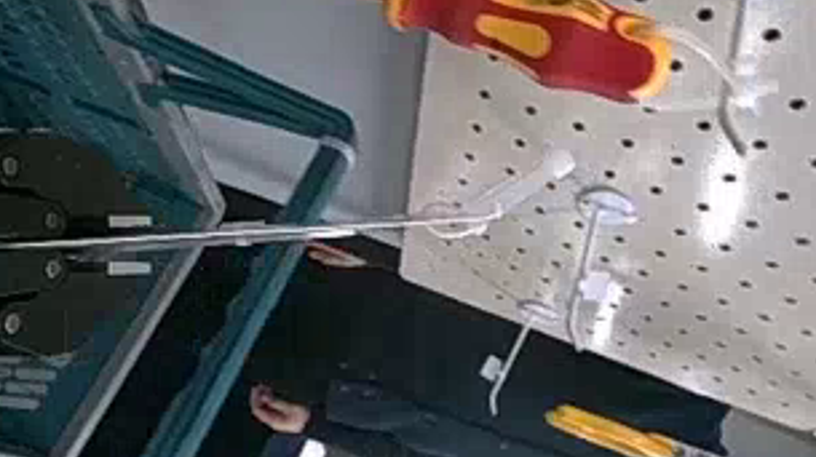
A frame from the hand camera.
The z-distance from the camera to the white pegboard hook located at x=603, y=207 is 37.6 cm.
